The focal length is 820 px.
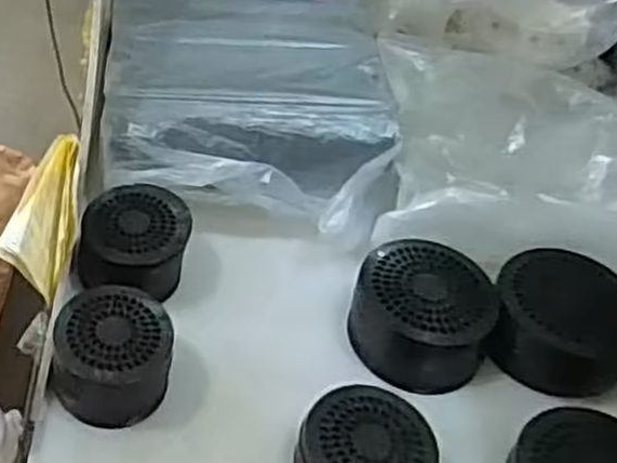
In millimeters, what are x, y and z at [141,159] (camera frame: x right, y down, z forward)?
(-168, -71, 807)

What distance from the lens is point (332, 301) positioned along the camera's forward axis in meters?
0.834

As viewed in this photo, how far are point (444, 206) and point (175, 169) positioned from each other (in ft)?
0.834

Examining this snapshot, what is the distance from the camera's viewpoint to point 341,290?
0.839 metres

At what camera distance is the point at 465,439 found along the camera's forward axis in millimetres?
764

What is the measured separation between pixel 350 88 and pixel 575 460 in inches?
15.91

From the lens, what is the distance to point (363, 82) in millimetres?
912

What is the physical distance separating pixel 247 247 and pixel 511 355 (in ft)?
0.855

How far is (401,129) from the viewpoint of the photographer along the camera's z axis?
87.3 cm

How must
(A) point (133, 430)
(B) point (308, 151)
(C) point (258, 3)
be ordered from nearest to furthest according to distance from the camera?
1. (A) point (133, 430)
2. (B) point (308, 151)
3. (C) point (258, 3)

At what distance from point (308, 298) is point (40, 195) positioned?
281 mm

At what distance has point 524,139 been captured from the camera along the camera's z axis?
91.6 centimetres

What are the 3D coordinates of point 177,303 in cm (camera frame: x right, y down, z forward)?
(-13.1, 7.0, 81.3)

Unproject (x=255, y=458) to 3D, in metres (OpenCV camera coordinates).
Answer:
(-0.050, 0.187, 0.721)

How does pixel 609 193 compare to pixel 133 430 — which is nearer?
pixel 133 430

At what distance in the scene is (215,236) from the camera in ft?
2.846

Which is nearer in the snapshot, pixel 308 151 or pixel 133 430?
pixel 133 430

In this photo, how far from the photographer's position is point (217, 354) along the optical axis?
2.627ft

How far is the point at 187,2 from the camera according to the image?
94.6cm

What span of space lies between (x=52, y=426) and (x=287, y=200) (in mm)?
319

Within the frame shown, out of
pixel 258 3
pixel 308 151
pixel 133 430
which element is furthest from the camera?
pixel 258 3

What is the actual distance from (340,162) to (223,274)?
0.166 meters

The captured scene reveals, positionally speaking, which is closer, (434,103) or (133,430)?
(133,430)
